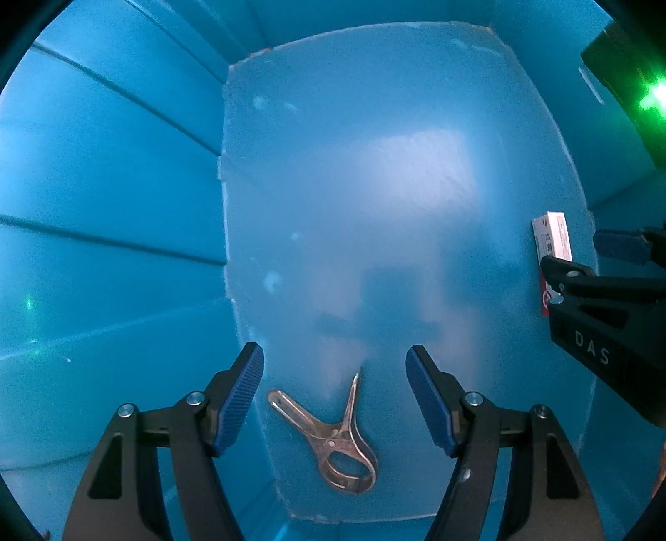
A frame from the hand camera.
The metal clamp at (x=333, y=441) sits 16 cm from the camera.
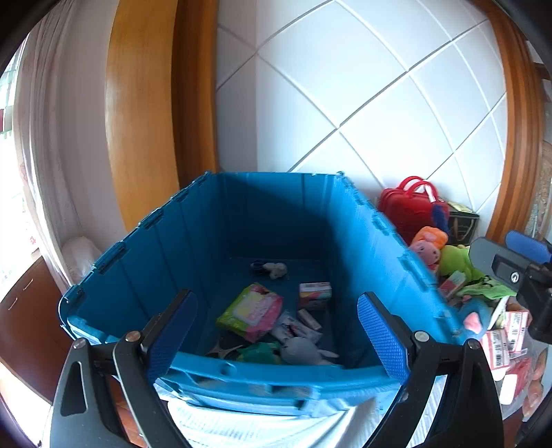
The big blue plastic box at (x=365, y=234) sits 34 cm from the camera.
